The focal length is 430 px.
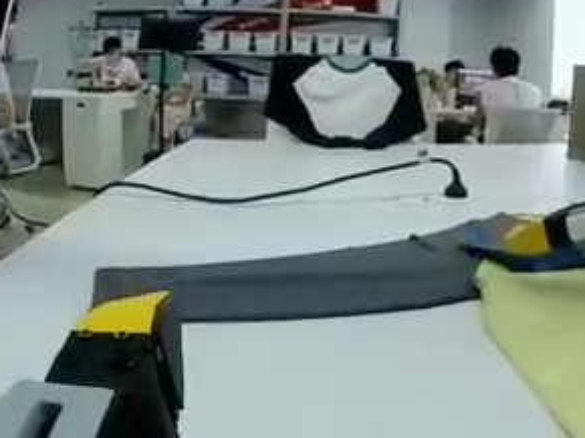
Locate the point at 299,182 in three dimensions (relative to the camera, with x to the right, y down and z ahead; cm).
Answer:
(1.2, -6.2, 72.7)

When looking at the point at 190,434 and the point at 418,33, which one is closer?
the point at 190,434

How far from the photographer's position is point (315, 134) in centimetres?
116.6

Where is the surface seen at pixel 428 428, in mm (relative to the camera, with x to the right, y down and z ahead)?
(60, 113, 195)

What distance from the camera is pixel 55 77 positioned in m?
5.404

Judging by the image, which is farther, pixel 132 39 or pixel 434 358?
pixel 132 39

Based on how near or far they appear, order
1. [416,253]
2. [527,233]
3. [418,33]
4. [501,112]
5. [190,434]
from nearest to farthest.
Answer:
[190,434]
[527,233]
[416,253]
[501,112]
[418,33]

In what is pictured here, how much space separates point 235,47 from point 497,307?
5.281 meters

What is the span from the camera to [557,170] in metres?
0.781

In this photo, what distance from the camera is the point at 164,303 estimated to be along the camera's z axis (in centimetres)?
11.7

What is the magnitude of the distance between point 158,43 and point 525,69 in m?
4.099

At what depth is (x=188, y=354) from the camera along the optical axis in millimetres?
265

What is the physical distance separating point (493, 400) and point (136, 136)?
4.071 meters

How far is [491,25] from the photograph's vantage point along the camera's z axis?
15.354 feet

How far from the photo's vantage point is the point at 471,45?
475.0cm

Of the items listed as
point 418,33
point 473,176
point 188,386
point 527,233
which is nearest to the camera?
point 188,386

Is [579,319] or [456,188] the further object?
[456,188]

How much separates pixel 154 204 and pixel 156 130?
3847 mm

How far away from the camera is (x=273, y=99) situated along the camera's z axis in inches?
47.48

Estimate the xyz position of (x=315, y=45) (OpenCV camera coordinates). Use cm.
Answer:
(23.5, -211.1, 491.3)

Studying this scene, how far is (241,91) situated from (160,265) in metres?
5.134

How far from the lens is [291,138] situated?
119.2 centimetres

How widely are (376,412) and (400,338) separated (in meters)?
0.080
